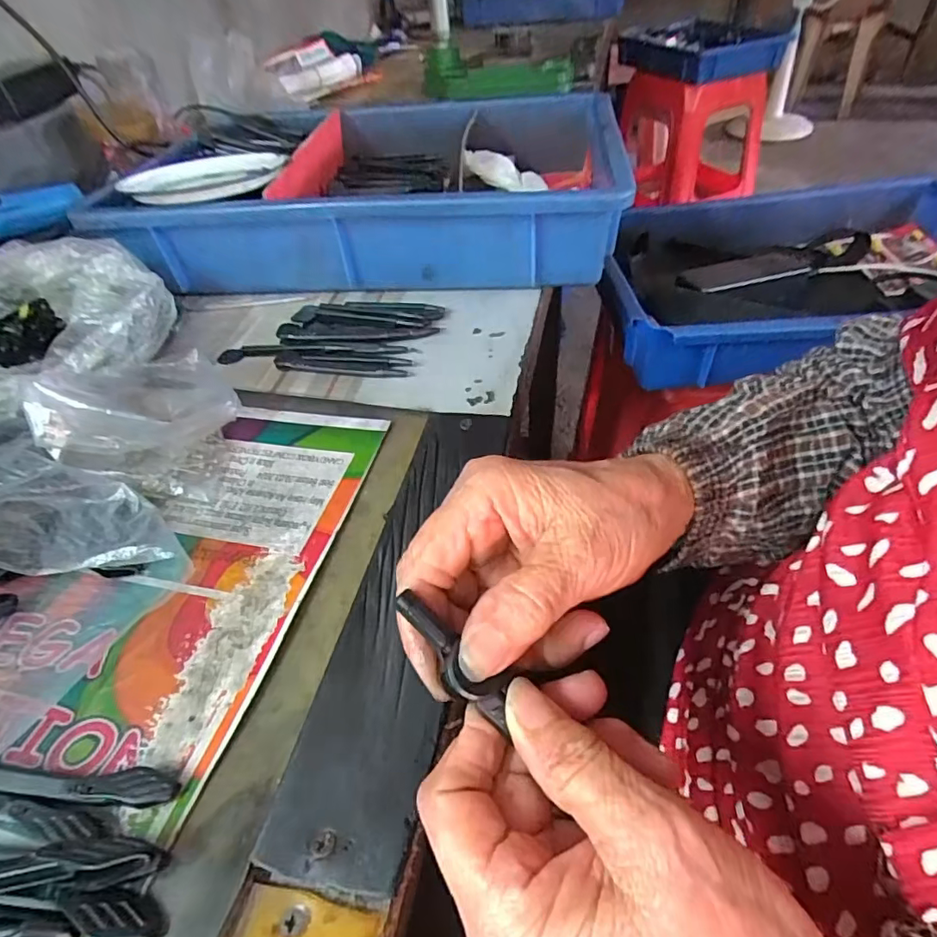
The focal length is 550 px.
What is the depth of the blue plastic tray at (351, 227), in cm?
52.5
